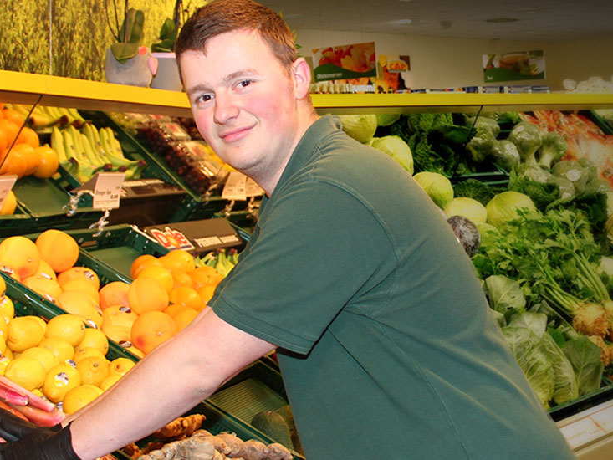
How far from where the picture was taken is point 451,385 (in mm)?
1450

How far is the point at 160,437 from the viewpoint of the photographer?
83.1 inches

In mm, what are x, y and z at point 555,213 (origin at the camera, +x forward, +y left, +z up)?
(3864, -1221, 80)

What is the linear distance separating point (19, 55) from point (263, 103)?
1.35 metres

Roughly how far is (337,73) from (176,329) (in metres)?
1.81

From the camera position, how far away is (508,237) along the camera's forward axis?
3.64 m

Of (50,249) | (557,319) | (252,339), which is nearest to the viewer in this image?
(252,339)

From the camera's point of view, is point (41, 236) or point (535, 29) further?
point (535, 29)

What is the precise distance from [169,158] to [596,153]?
2.32 metres

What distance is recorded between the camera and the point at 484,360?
5.00ft

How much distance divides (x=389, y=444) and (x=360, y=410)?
82mm

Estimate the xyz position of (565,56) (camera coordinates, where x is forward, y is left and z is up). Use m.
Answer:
(3.87, -1.27, 0.85)

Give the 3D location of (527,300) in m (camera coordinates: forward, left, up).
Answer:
(3.56, -1.00, -0.32)

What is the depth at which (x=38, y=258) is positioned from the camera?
2.84m

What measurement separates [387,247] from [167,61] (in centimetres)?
174

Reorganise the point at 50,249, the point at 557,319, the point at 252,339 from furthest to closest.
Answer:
the point at 557,319, the point at 50,249, the point at 252,339

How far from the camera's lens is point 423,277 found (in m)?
1.43

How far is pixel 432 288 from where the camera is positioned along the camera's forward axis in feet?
4.75

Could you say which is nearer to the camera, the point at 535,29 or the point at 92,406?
the point at 92,406

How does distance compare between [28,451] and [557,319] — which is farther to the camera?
[557,319]

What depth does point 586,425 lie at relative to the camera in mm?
3011

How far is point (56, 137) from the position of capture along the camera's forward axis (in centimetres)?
333

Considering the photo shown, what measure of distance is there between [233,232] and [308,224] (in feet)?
8.35
